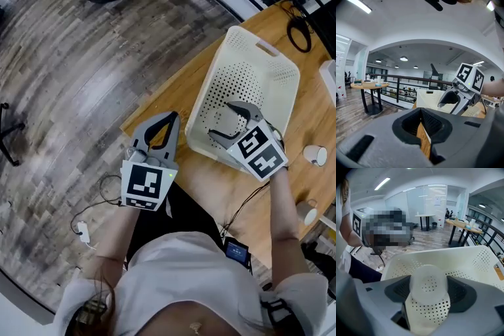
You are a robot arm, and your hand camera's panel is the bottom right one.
Depth reading at point column 428, row 209 in meters? Round it.
2.1
Depth reading at point column 399, row 232 in meters? Round it.
0.1
Depth reading at point column 452, row 232 in meters? Round it.
1.1
Depth reading at point column 420, row 232 in meters? Round it.
2.2
Depth reading at point column 440, row 221 in meters? Round it.
2.2
Depth reading at point column 393, row 253 in meters? Round it.
1.4
Say the depth of point column 446, row 245. Report lengths in meters. Round it.
1.4
how far point column 420, row 232 from point column 440, row 221
Report lengths in meters. Round it.
1.3
